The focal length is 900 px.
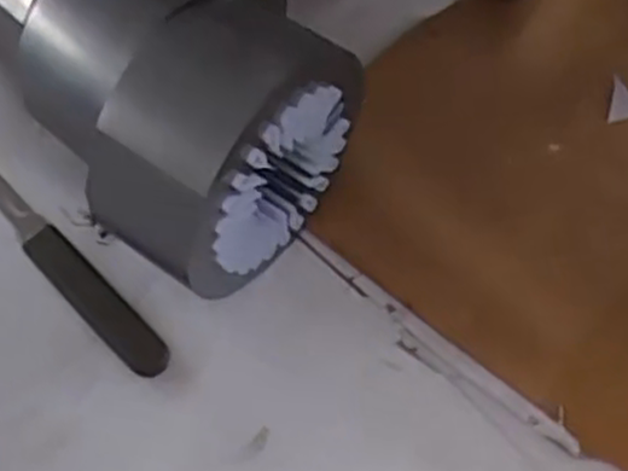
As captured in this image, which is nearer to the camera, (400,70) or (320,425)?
(320,425)

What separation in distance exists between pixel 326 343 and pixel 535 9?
1.048ft

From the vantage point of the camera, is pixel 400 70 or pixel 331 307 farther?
pixel 400 70

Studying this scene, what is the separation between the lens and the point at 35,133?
55.9 centimetres

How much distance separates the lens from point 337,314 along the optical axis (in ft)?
1.741

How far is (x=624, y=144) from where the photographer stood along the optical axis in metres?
0.610

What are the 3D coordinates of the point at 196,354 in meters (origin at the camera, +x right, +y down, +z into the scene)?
(-0.066, 0.067, 0.506)

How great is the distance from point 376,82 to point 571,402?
270 mm

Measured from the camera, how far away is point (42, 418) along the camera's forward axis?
485 mm

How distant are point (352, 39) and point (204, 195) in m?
0.282

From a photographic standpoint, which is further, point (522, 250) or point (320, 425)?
point (522, 250)

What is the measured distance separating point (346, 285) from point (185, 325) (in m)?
0.100

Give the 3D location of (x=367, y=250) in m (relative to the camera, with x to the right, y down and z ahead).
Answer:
(0.032, 0.009, 0.543)

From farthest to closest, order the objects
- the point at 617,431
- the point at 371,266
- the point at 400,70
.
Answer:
the point at 400,70 > the point at 371,266 > the point at 617,431

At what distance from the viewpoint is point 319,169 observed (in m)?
0.526

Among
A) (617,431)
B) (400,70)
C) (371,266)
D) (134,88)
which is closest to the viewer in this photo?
(134,88)

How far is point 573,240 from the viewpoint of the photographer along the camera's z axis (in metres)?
0.562

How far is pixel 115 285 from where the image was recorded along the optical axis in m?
0.527

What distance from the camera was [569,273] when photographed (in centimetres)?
54.9

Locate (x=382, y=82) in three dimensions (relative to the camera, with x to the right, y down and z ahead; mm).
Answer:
(49, -110, 656)

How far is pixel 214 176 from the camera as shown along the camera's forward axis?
1.433ft

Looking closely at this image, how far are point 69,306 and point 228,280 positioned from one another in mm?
97

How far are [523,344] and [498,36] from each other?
260mm
